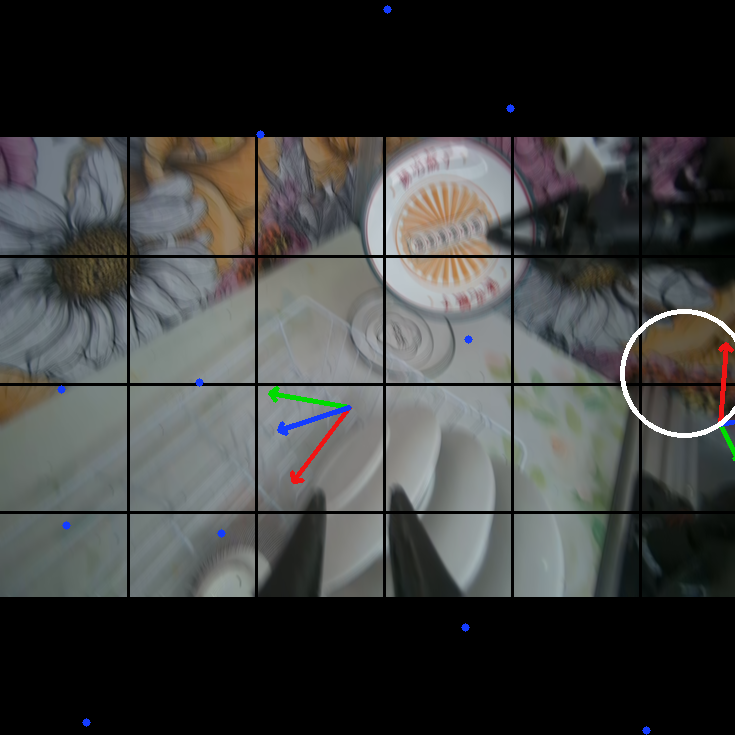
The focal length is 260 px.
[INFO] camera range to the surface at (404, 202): 32.3 centimeters
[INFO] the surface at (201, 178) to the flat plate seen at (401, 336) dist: 40.5 centimeters
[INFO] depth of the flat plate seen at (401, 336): 49.7 centimeters
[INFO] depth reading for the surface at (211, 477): 34.1 centimeters
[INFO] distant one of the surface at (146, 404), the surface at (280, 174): the surface at (280, 174)
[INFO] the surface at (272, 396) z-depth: 41.1 centimeters
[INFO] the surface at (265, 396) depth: 41.0 centimeters
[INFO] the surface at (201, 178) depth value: 39.8 centimeters
